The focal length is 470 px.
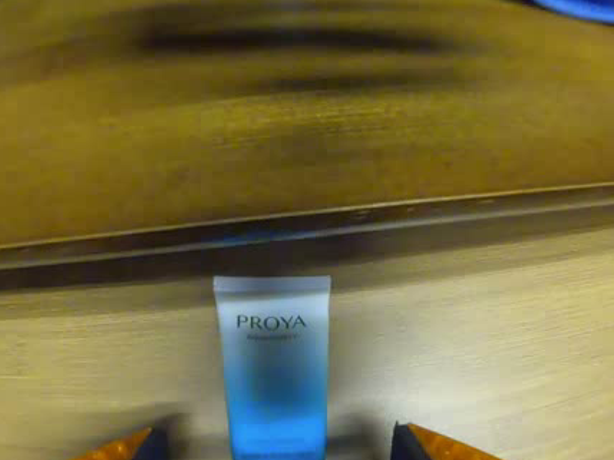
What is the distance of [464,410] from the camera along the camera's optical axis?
16.0 centimetres

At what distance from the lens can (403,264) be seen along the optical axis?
0.181 metres

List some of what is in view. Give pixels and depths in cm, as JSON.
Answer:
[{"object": "countertop", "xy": [243, 115], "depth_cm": 9.4}, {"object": "wooden drawer", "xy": [586, 360], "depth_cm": 16.9}]

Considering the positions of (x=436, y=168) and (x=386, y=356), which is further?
(x=386, y=356)

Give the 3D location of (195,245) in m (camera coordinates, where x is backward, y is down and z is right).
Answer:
(-0.085, 0.003, -0.020)

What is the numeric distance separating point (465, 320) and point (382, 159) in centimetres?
11.3

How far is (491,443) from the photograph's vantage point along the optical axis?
156mm

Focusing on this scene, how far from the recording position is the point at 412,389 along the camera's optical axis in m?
0.163

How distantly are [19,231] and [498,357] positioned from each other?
0.169m

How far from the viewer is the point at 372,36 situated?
0.349 ft

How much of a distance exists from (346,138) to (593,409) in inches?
6.80

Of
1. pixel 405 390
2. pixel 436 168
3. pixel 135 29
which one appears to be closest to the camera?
pixel 436 168

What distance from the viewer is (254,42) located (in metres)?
0.106

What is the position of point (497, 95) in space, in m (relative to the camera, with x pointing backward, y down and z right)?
(-0.097, -0.036, 0.044)

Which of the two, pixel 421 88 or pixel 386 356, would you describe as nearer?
pixel 421 88

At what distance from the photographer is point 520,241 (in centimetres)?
18.8

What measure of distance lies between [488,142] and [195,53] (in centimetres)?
7.1

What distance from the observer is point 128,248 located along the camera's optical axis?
0.273 feet
